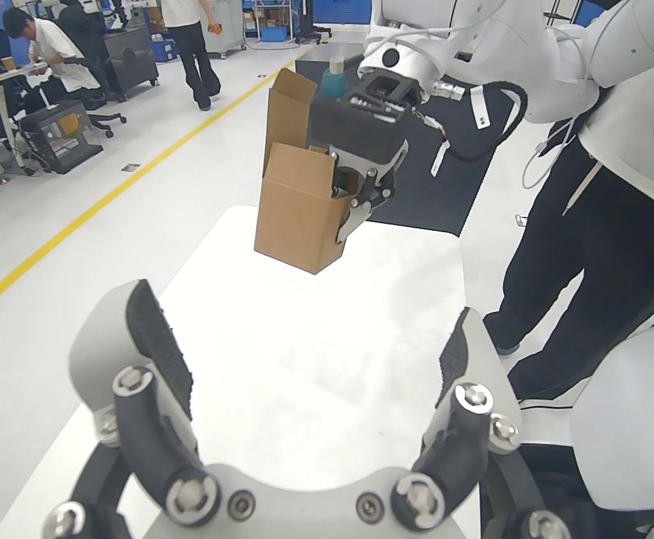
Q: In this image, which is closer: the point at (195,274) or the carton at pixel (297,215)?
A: carton at pixel (297,215)
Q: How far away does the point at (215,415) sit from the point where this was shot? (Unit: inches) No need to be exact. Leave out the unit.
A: 17
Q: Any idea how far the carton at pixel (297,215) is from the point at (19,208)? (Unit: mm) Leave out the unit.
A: 2816
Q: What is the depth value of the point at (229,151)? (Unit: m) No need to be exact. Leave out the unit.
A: 2.63
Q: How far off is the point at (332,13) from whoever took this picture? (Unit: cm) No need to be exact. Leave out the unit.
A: 640
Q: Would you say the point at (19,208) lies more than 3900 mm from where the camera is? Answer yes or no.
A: no
